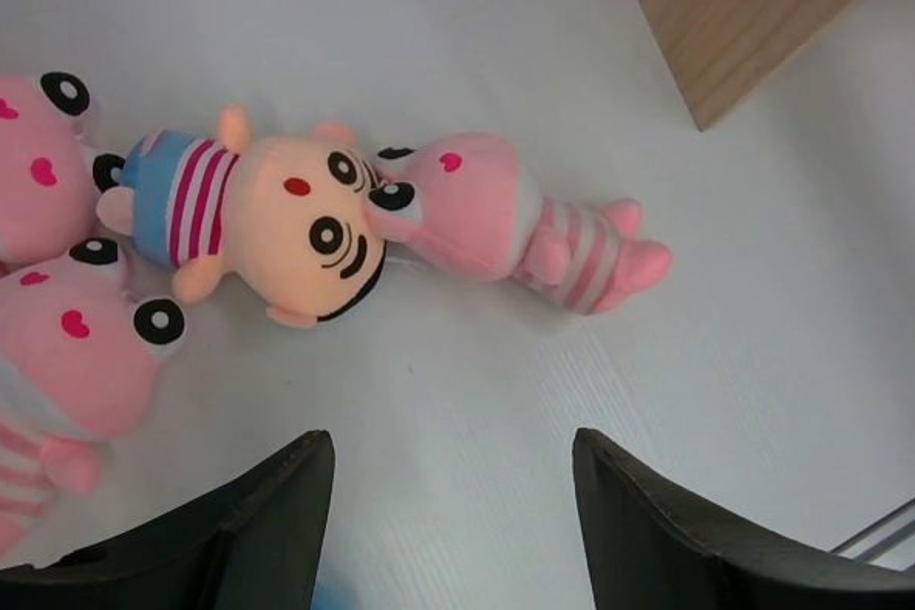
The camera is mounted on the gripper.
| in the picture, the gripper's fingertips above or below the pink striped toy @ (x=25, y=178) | below |
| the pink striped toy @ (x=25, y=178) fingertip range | 0.35 m |
